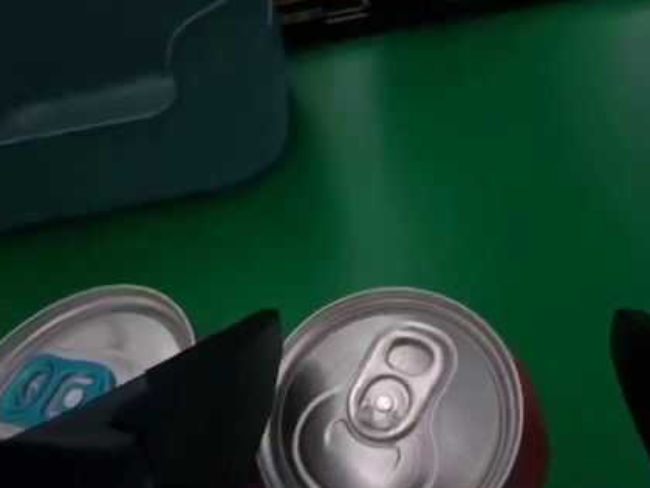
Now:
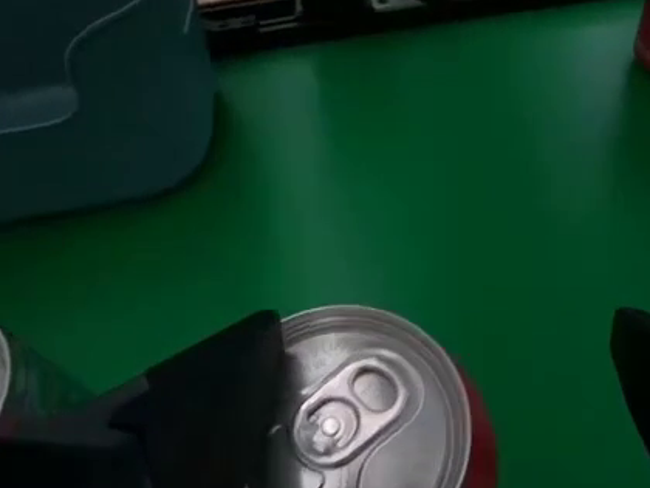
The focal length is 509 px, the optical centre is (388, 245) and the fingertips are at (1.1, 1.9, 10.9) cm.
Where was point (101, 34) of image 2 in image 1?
[197, 28]
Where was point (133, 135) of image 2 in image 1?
[222, 127]
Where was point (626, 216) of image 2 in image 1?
out of view
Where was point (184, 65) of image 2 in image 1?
[268, 57]
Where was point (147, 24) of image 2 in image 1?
[239, 14]
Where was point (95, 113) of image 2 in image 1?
[189, 105]
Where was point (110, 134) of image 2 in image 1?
[201, 126]
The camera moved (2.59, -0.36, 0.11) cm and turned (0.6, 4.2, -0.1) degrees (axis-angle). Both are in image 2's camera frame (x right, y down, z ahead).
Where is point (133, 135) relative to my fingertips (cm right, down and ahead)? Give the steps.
Match in image 1: (222, 127)
Lens distortion: small
Without the rotation = (222, 127) rotated by (-0.6, -4.2, 0.1) degrees = (180, 129)
Shift in x = 180 - 133 = 47 px
Pixels from centre = 180 - 388 = -208 px
Depth = (focal length * move right - pixels from centre * move ahead) / shift = (509 * 2.59 - (-208) * 0.11) / 47 = (1318.31 - (-22.88)) / 47 = 1341.19 / 47 = 28.5 cm
Right of the camera = (x - centre x) * depth / focal length = (133 - 388) * 28.5 / 509 = -14.3 cm
Down from the camera = (y - centre y) * depth / focal length = (135 - 245) * 28.5 / 509 = -6.2 cm
Offset = (right, down, depth) - fingertips = (-14.3, -6.2, 28.5) - (1.1, 1.9, 10.9) = (-15.4, -8.1, 17.6) cm
Between the fingers? no
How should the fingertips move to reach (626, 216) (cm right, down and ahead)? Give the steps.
Match in image 1: out of view, so can't triangulate
Estimated depth ~ 28.3 cm
Right of the camera = (x - centre x) * depth / focal length = (626 - 388) * 28.3 / 509 = 13.2 cm
Down from the camera = (y - centre y) * depth / focal length = (216 - 245) * 28.3 / 509 = -1.6 cm
Offset = (right, down, depth) - fingertips = (13.2, -1.6, 28.3) - (1.1, 1.9, 10.9) = (12.1, -3.5, 17.4) cm
Between the fingers? no
